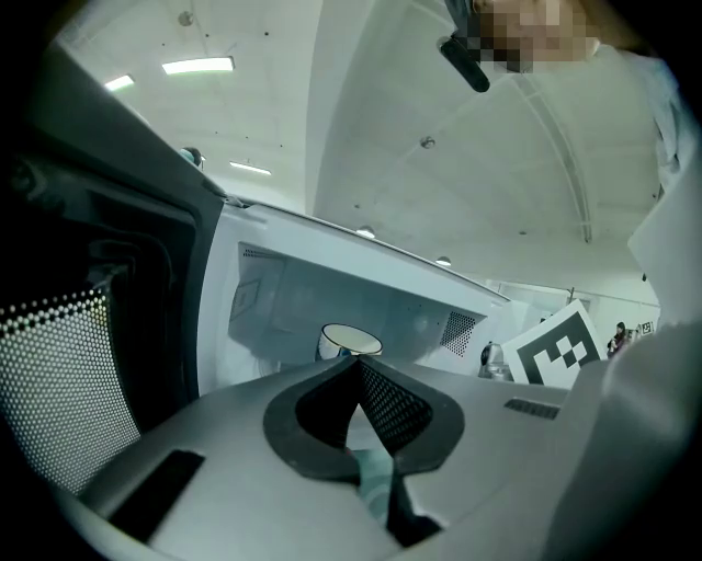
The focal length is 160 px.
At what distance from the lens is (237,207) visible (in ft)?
0.34

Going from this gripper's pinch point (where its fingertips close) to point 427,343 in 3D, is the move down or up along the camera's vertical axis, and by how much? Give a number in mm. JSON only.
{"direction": "down", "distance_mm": 60}

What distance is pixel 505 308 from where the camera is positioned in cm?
18.1

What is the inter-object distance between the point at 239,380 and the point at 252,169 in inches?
205.77

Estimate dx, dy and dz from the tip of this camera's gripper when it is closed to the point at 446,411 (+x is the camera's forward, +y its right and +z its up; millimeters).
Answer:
(-64, 27, 4)

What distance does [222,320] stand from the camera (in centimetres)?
11.8

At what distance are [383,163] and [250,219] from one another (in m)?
3.80

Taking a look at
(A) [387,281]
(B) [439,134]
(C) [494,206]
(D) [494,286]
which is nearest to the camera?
(A) [387,281]

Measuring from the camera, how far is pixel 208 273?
0.10 meters

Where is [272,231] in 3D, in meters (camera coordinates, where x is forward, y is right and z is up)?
(0.114, -0.060, 0.035)

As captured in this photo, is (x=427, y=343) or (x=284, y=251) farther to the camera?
(x=427, y=343)

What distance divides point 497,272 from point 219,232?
23.233ft

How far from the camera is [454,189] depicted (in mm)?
3035

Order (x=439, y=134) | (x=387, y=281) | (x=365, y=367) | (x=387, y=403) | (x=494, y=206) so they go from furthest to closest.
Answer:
(x=494, y=206) > (x=439, y=134) > (x=387, y=281) > (x=365, y=367) > (x=387, y=403)

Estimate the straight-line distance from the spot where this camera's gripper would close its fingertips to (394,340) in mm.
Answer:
278

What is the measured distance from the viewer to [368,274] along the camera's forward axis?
0.14 m

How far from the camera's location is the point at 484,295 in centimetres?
17.0

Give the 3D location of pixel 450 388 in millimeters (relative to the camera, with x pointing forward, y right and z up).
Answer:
(58, 42, -48)

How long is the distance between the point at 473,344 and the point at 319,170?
2.38 m

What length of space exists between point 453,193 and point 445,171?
2.284ft

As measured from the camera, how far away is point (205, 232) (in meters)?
0.08

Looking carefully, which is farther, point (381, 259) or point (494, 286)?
point (494, 286)

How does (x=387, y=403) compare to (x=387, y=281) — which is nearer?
(x=387, y=403)

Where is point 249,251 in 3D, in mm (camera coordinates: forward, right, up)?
(136, -94, 24)

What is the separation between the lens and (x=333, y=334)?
18.7cm

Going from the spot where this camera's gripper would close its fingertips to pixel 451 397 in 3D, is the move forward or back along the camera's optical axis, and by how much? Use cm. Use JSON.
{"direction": "back", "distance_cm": 5.7}
